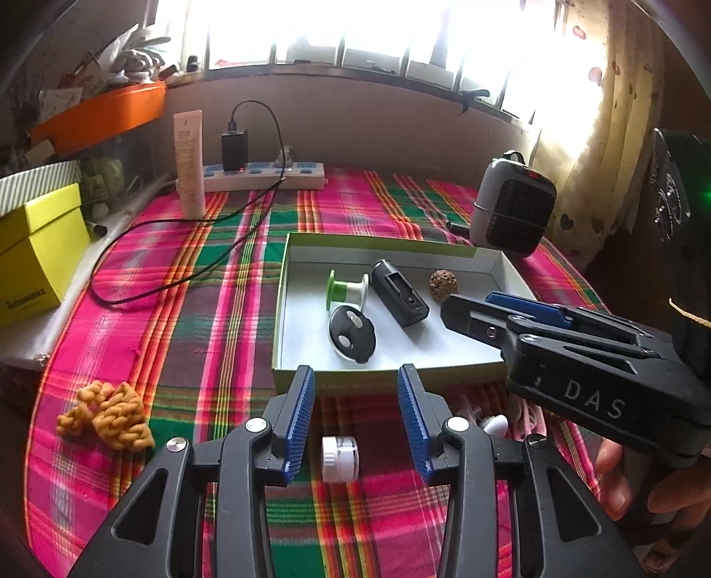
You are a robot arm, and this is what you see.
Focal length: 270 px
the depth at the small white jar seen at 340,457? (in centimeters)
about 12.6cm

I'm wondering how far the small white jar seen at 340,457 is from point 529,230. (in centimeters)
about 35.4cm

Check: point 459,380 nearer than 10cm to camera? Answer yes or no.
no

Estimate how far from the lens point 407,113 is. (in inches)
about 19.0in

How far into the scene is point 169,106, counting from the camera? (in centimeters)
about 34.9cm

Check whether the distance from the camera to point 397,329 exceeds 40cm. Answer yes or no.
no

